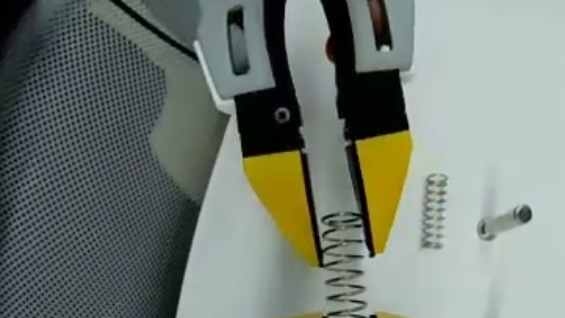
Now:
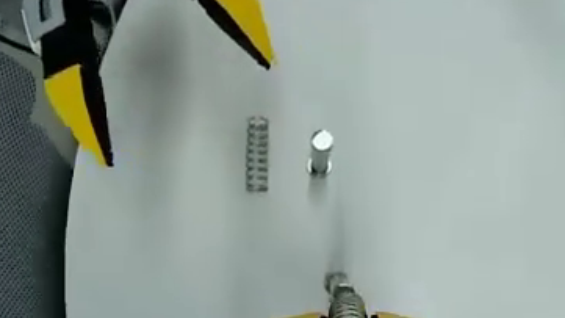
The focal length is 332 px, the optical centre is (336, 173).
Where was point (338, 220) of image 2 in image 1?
[500, 281]
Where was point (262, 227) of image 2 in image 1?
[433, 283]
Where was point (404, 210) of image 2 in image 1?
[551, 276]
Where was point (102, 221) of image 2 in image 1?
[250, 256]
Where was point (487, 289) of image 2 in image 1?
out of view
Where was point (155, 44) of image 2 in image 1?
[318, 74]
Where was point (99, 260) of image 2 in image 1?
[240, 296]
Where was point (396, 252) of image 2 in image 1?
[540, 314]
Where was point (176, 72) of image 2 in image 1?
hidden
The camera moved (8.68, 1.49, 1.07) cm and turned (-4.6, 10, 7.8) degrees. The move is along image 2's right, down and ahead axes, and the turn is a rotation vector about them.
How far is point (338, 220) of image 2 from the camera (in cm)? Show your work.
Same point in image 1: (500, 281)
Lens distortion: too large to triangulate
Estimated depth ≈ 22.4 cm
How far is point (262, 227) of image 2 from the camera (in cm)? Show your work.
Same point in image 1: (433, 283)
Lens distortion: too large to triangulate
Estimated depth ≈ 21.8 cm
